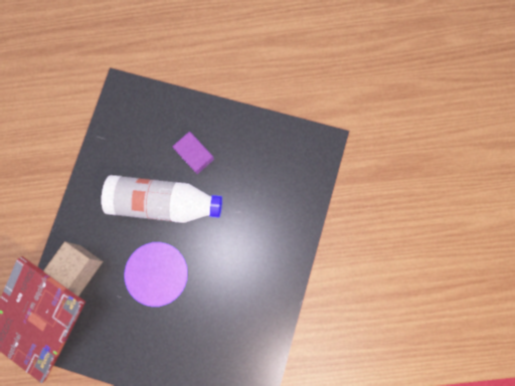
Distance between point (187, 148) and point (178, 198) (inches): 3
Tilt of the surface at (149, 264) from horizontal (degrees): 0
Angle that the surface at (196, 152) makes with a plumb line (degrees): 90
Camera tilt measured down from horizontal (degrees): 79
